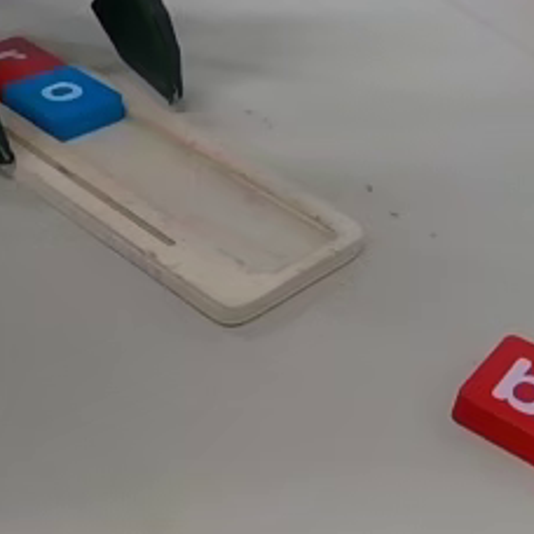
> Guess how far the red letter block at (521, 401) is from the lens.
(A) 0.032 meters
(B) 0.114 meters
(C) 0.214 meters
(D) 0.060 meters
(C) 0.214 meters
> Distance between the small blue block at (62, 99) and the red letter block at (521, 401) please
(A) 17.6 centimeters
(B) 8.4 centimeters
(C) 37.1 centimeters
(A) 17.6 centimeters
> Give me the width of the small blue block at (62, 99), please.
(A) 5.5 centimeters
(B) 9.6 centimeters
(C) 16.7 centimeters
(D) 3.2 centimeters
(D) 3.2 centimeters
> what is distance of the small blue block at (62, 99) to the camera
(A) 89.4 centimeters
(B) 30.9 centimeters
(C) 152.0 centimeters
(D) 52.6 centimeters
(B) 30.9 centimeters
